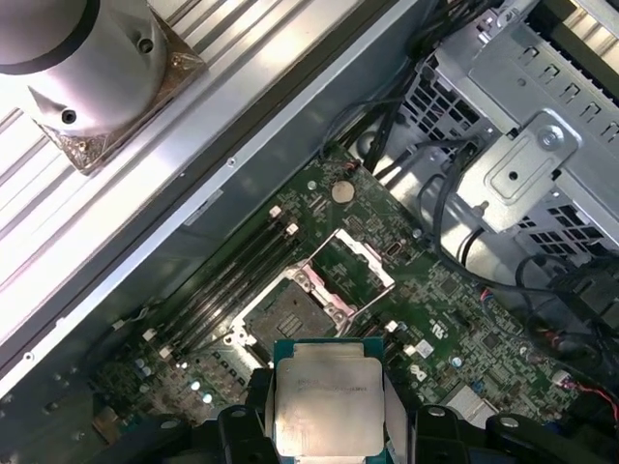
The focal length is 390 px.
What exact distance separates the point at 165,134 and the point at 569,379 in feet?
1.385

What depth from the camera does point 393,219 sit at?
1.104 feet

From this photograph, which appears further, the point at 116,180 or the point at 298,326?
the point at 116,180

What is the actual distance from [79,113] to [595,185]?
406 mm

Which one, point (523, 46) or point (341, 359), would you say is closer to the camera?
point (341, 359)

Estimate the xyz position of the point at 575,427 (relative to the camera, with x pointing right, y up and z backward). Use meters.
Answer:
(0.215, -0.153, -0.304)

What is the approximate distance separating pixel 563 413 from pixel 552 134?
0.232 m

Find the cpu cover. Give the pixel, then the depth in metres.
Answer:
[355, 271], 0.334 metres

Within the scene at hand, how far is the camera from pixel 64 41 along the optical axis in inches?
10.55

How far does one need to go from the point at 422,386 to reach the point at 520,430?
0.240 m

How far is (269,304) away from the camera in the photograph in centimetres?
33.0

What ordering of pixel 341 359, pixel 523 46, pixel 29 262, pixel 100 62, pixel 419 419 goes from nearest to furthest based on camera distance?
pixel 419 419 < pixel 341 359 < pixel 523 46 < pixel 100 62 < pixel 29 262

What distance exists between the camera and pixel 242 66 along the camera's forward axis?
372 mm

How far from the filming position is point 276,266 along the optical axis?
33.2 centimetres

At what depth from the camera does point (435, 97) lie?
29.0 cm

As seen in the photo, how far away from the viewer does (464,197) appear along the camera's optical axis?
10.04 inches

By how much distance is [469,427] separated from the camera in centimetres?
11.0

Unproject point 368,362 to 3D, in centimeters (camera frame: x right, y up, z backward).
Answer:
(2.4, -5.0, -15.4)
